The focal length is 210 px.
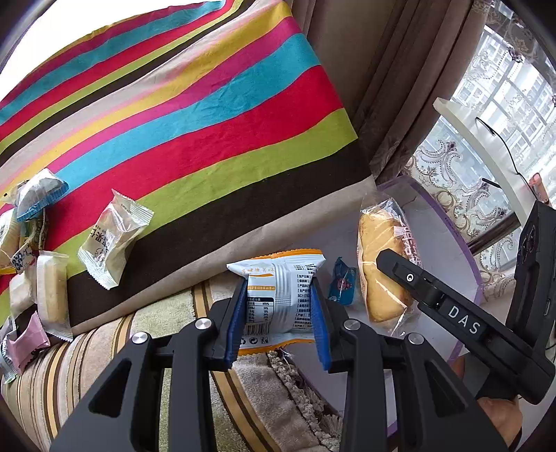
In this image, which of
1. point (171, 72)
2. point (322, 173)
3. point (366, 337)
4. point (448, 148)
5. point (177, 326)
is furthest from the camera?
point (448, 148)

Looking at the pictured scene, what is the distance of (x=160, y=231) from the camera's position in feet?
0.543

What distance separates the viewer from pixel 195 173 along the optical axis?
198mm

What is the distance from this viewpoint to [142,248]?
0.155 metres

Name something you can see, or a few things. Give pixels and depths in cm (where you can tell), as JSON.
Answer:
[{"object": "striped sofa cushion", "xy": [92, 359]}, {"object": "lace-curtained window", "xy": [505, 87]}, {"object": "white shelf", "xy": [487, 150]}, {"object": "white-and-orange snack packet", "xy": [278, 289], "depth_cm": 10.4}, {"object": "striped cloth", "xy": [195, 122], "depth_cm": 23.4}]

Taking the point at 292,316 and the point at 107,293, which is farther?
the point at 107,293

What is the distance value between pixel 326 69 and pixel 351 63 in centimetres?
11.9

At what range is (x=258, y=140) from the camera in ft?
0.761

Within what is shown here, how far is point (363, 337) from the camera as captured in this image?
0.066m

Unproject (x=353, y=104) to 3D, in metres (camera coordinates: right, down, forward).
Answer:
(0.311, -0.527, 0.737)

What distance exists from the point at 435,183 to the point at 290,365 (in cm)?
111.2

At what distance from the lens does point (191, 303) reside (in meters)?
0.146

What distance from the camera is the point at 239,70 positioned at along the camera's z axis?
0.786 feet

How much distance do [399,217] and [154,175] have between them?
0.772 ft

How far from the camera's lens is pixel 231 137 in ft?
0.749

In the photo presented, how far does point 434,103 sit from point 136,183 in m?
0.451

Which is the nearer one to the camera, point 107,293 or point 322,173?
point 107,293

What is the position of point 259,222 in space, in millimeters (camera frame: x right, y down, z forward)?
(-17, -8, 185)
